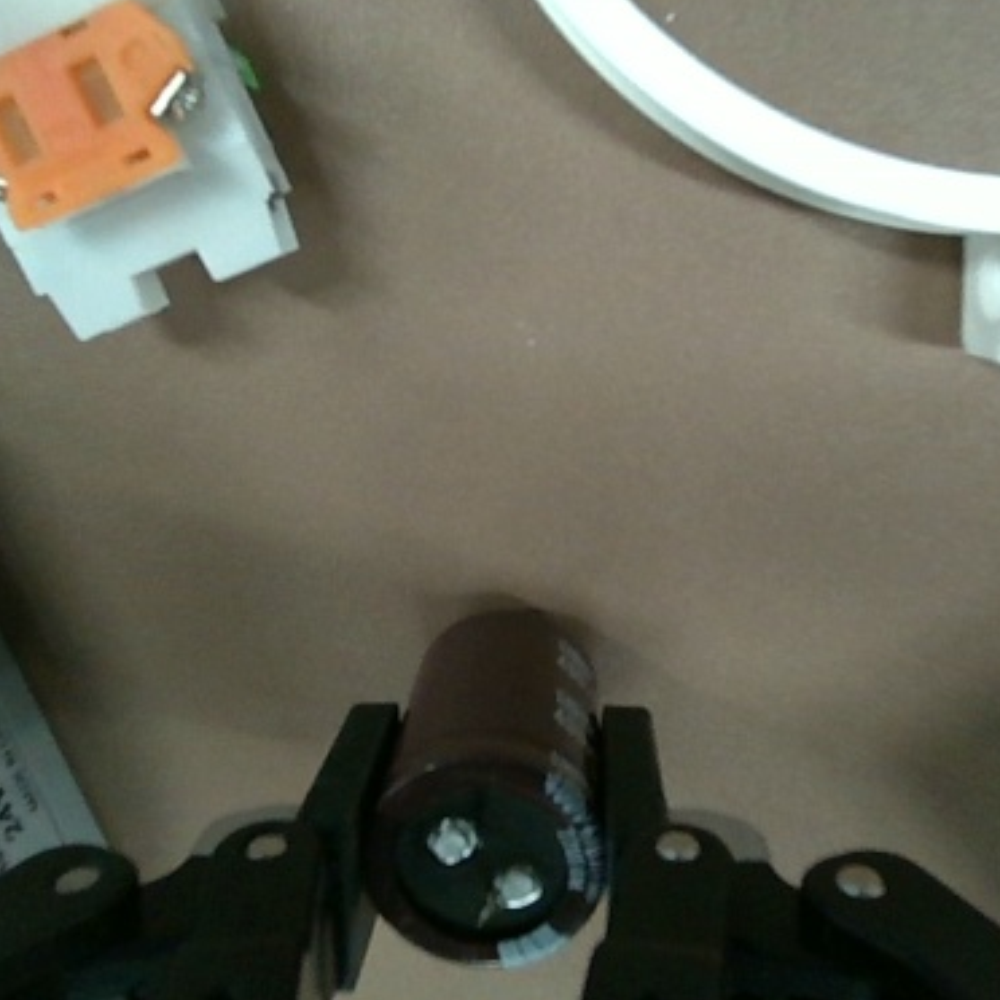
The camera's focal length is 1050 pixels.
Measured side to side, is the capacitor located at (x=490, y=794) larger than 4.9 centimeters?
No.
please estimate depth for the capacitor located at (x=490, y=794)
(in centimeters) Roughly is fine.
12 centimeters.
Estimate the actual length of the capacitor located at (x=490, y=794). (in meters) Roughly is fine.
0.05 meters.
